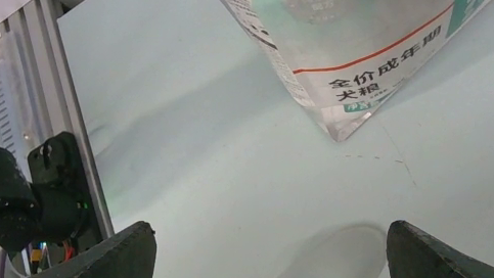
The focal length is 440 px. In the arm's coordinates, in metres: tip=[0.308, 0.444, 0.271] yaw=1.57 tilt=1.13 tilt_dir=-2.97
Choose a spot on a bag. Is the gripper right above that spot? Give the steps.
Bag: pixel (352, 1)
Spot straight below the gripper: (375, 253)
Offset right in the image: about 0.021 m, after correcting for the viewing angle (in raw pixels, the point is left of the landing spot)
Offset up in the image: about 0.129 m
Image right, in the arm's axes = (cos(yaw), sin(yaw)) = (cos(1.57), sin(1.57)) = (0.001, 1.000)
Image up, in the arm's axes = (-sin(yaw), cos(yaw)) = (-1.000, 0.001)
Move = offset right * image right + offset up * image up = 0.021 * (0.001, 1.000) + 0.129 * (-1.000, 0.001) = (-0.129, 0.021) m
Target = tip + move = (0.308, 0.444) + (-0.129, 0.021) = (0.179, 0.465) m
Distance to move = sqrt((-0.129)^2 + 0.021^2) = 0.131 m
Lined up (within 0.02 m)? 0.131 >= 0.02, so no
